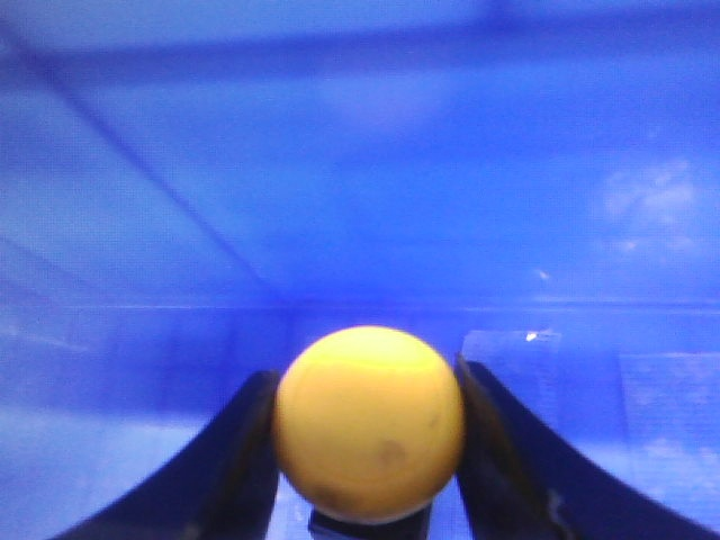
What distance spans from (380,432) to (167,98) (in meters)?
0.070

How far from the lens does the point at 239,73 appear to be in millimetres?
91

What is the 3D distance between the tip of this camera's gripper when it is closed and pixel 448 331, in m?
0.080

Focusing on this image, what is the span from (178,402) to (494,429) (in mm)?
142

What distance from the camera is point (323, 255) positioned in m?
0.161

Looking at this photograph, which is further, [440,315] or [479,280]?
[440,315]

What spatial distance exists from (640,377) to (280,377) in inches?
4.94

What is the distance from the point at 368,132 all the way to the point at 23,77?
60 mm

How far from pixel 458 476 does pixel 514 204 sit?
0.060 m

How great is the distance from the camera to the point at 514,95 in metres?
0.092

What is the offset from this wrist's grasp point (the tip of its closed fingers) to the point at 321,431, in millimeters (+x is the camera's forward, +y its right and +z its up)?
(-18, -9, 1)

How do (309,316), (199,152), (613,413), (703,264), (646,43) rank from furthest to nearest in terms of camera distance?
(309,316) → (613,413) → (703,264) → (199,152) → (646,43)

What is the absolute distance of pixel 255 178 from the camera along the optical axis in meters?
0.122

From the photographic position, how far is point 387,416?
0.325 feet

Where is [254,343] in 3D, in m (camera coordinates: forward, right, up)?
(0.202, -0.037, -0.031)

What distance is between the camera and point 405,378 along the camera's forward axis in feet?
0.338

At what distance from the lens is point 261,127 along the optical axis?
105 millimetres

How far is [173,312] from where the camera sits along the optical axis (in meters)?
0.210

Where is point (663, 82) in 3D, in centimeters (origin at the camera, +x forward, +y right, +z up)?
(8.8, 4.8, 2.7)

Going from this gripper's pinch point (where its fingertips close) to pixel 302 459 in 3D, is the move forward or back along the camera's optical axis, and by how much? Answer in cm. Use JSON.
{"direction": "back", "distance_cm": 1.8}

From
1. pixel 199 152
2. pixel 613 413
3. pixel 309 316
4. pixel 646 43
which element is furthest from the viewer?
pixel 309 316

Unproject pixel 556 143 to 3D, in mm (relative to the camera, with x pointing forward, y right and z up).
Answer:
(104, 37, 21)

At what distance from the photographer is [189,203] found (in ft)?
0.444

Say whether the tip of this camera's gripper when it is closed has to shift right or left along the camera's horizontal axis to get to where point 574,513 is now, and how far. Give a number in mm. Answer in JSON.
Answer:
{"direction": "right", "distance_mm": 22}

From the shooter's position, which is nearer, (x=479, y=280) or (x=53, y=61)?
(x=53, y=61)

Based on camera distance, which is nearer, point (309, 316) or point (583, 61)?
point (583, 61)

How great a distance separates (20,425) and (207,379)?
71 millimetres
